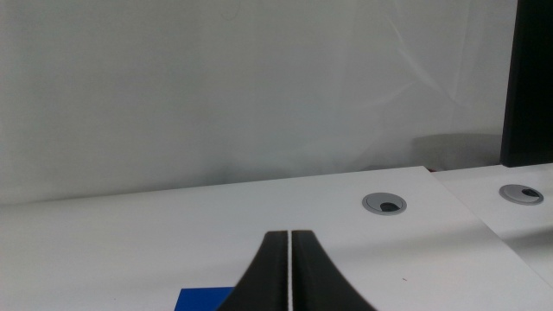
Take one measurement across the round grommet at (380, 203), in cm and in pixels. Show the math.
Physical size ~ 5.7 cm
Edge pixels: (363, 203), (406, 203)
Size in pixels = 406 - 363 = 43 px
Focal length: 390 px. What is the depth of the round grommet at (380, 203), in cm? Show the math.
Depth = focal length * physical size / size in pixels = 390 * 5.7 / 43 = 51.7 cm
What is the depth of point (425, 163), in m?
0.692
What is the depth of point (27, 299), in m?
0.384
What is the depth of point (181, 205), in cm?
54.5
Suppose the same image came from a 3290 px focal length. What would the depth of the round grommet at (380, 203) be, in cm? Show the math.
Depth = focal length * physical size / size in pixels = 3290 * 5.7 / 43 = 436.1 cm
